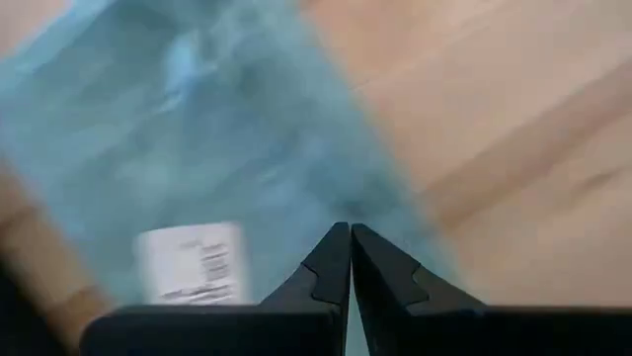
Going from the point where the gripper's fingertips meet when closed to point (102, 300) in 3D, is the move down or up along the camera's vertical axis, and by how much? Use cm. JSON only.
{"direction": "down", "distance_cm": 3.3}

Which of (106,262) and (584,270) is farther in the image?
(106,262)

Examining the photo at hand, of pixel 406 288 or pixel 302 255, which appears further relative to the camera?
pixel 302 255

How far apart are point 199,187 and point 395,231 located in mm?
80

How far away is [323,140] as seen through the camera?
0.123m

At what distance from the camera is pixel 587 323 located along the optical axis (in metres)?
0.034

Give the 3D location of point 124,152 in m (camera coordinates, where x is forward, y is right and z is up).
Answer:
(0.131, -0.080, 0.011)

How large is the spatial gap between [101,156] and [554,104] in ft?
0.569

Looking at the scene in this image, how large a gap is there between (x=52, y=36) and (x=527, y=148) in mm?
186

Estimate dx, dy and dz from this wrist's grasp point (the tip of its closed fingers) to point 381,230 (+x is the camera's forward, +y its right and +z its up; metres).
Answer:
(0.015, 0.014, 0.000)

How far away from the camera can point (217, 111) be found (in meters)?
0.126

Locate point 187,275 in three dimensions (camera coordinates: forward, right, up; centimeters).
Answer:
(13.4, -5.5, -4.0)

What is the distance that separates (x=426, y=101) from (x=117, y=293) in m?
0.149

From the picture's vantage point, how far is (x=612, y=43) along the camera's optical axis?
0.106 meters

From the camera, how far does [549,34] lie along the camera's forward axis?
0.349 feet

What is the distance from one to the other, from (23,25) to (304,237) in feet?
0.461

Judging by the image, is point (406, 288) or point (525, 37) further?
point (525, 37)

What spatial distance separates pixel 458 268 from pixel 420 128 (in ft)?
0.178

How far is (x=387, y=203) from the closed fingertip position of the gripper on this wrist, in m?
0.023

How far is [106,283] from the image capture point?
137mm

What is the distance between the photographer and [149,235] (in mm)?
134

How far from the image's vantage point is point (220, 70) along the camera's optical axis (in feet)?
0.407

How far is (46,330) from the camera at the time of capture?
5.60 inches

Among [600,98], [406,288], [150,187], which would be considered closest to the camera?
[406,288]

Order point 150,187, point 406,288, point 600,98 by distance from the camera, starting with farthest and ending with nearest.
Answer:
point 150,187 > point 600,98 > point 406,288

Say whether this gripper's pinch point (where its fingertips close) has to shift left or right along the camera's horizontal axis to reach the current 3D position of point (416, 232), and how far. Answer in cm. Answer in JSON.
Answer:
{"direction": "right", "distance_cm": 2.7}

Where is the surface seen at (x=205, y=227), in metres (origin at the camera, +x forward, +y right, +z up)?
(0.131, -0.046, -0.019)
